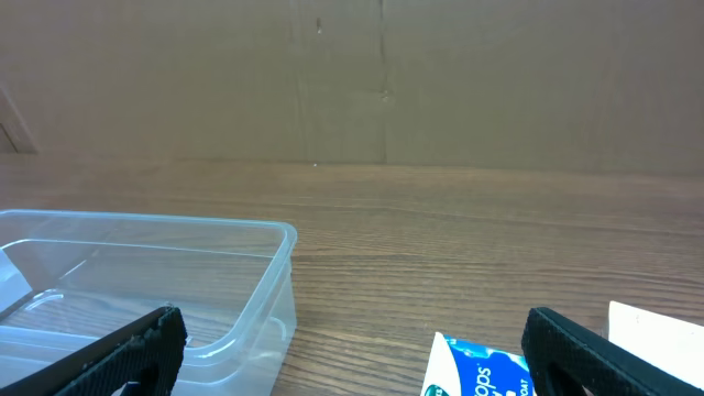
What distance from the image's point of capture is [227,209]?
53.1 cm

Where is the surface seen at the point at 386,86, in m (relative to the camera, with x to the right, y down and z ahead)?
(0.061, -0.177, 0.575)

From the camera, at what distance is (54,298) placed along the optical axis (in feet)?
1.246

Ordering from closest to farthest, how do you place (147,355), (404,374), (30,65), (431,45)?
(147,355)
(404,374)
(431,45)
(30,65)

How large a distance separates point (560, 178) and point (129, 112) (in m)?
0.800

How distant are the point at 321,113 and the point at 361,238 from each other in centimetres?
27.3

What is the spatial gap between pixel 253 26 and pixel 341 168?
27.4 cm

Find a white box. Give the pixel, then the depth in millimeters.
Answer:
(655, 331), 254 millimeters

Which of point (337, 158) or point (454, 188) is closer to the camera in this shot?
point (454, 188)

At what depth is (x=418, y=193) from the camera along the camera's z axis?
536 millimetres

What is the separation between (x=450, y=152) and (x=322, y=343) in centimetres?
40.7

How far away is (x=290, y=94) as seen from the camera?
2.027 feet

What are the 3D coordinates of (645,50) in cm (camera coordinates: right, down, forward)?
(39.5, -19.5, 47.1)

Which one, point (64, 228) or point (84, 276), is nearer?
point (64, 228)

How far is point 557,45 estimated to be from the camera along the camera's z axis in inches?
19.38

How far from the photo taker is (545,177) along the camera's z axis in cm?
55.0

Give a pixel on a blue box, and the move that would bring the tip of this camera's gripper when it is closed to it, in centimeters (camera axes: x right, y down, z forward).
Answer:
(479, 369), offset (9.0, 8.4, 14.9)

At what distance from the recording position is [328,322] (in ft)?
1.074

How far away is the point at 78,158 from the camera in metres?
0.782
